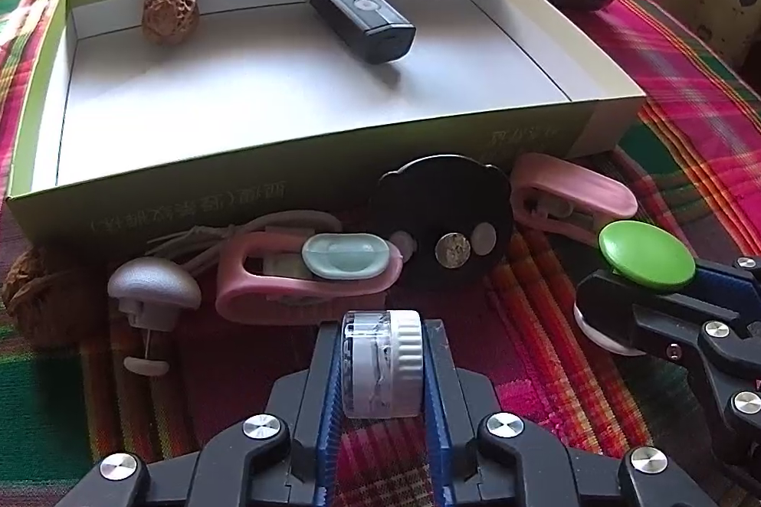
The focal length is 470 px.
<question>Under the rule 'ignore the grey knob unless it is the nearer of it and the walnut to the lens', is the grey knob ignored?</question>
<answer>No</answer>
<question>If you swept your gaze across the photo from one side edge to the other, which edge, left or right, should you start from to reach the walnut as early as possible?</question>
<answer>Left</answer>
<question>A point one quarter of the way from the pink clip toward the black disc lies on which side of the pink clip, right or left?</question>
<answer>Right</answer>
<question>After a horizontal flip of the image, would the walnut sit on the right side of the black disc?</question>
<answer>Yes</answer>
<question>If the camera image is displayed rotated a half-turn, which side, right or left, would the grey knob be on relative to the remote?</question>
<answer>Right</answer>
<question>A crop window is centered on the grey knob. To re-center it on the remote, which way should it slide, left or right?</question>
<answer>Right</answer>
